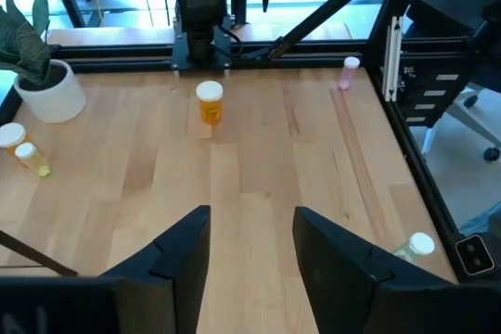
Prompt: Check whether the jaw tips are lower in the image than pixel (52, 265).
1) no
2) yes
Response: 1

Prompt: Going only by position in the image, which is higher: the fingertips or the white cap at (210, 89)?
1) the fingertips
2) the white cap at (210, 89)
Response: 2

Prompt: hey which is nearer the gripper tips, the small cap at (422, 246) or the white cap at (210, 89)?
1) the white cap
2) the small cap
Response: 2

